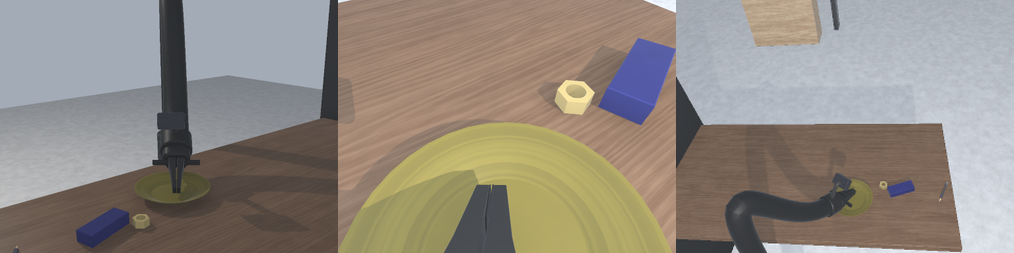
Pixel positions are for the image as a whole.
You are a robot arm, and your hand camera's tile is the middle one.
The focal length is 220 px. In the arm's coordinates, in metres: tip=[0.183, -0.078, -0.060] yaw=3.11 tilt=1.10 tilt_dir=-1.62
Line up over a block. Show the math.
Block: pixel (638, 81)
Where the gripper would land if it went straight down: (493, 206)
Error right in the image ~ 0.109 m
Error up in the image ~ 0.092 m
Image right, in the arm's axes = (cos(yaw), sin(yaw)) = (cos(3.11), sin(3.11)) = (-1.000, 0.032)
Image up, in the arm's axes = (-sin(yaw), cos(yaw)) = (-0.032, -1.000)
Move = error right * image right + error up * image up = 0.109 * (-1.000, 0.032) + 0.092 * (-0.032, -1.000) = (-0.112, -0.089) m
Goal = tip + move = (0.183, -0.078) + (-0.112, -0.089) = (0.071, -0.167) m
Length of the move = sqrt((-0.112)**2 + (-0.089)**2) = 0.143 m
Lined up to begin with (within 0.02 m)? 0.143 >= 0.02, so no
